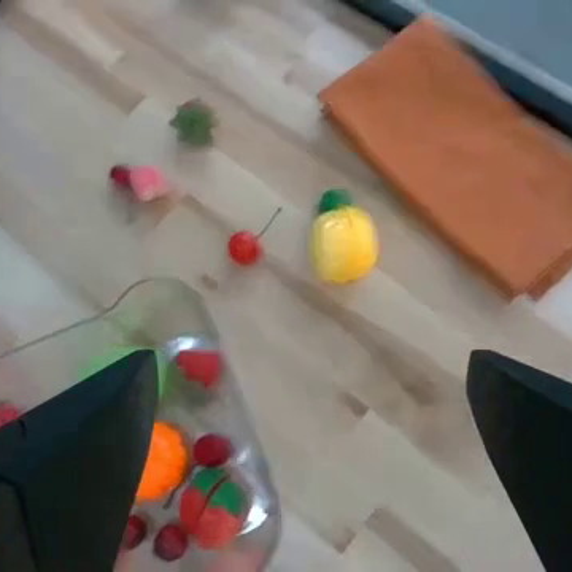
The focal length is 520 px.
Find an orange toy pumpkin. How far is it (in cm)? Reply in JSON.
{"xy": [166, 466], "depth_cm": 33.2}
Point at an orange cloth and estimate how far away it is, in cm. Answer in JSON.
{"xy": [515, 200], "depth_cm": 39.6}
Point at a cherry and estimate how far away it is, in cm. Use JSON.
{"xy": [212, 450], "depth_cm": 35.0}
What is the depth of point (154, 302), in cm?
40.9
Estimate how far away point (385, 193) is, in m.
0.421
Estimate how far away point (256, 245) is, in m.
0.399
